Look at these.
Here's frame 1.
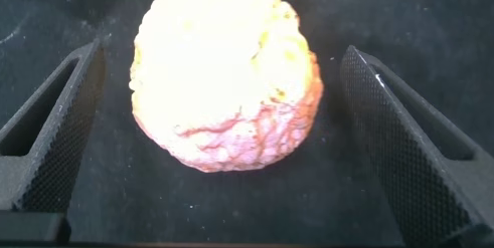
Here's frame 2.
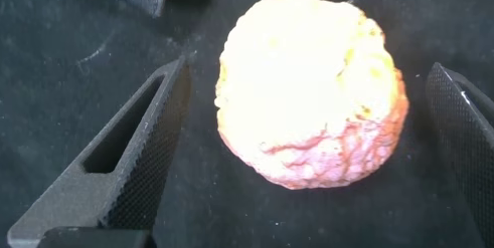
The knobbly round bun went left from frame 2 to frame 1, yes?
Yes.
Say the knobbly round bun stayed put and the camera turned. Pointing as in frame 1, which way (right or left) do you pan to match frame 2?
Left.
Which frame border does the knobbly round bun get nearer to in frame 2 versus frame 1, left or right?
Right.
